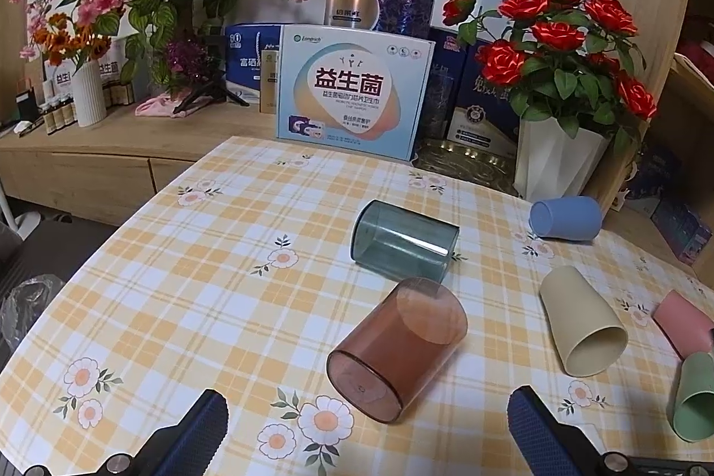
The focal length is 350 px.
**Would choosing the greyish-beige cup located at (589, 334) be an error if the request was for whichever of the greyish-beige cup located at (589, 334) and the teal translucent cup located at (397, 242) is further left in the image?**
Yes.

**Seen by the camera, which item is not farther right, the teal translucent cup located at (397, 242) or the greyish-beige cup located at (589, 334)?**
The teal translucent cup.

